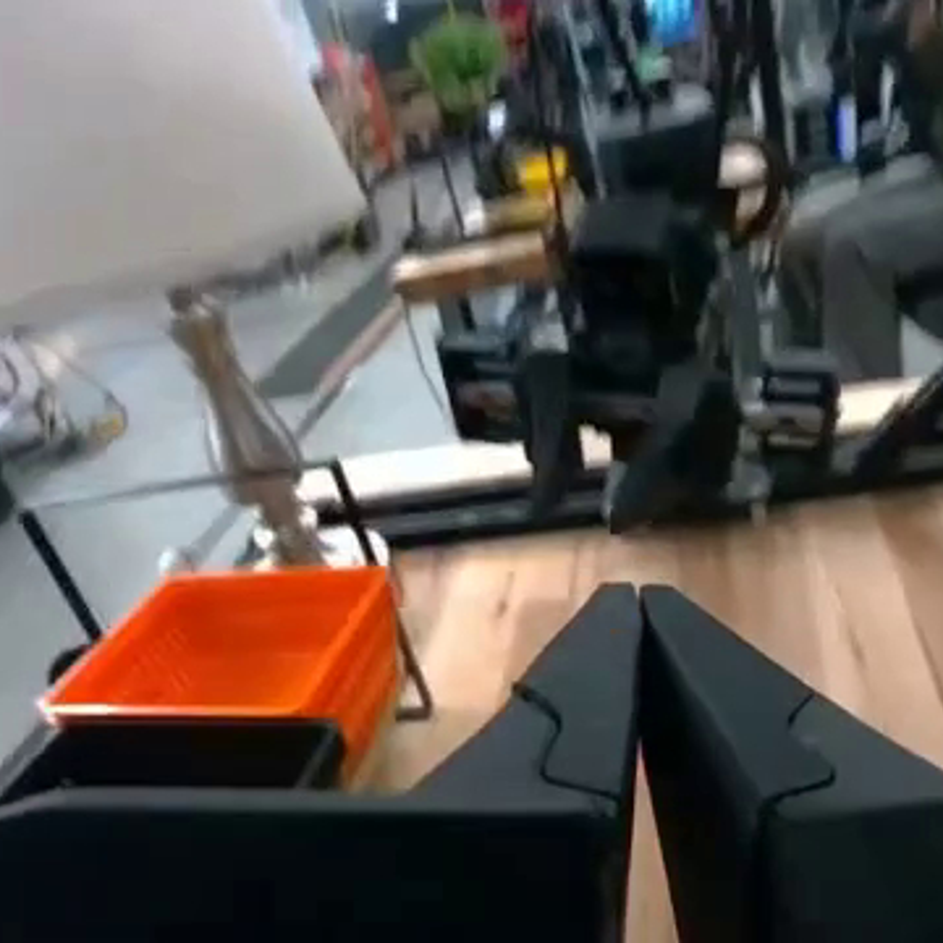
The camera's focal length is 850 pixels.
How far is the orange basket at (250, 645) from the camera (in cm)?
48.4
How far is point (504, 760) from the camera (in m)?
0.061
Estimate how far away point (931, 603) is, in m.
0.518
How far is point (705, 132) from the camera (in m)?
0.398
